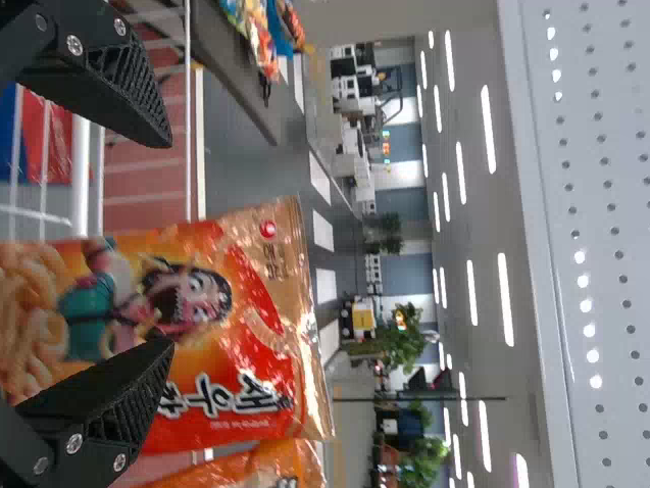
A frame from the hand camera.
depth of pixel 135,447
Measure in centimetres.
12.3

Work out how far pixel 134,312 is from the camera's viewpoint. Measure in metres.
0.242

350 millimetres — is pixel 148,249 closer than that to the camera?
Yes.

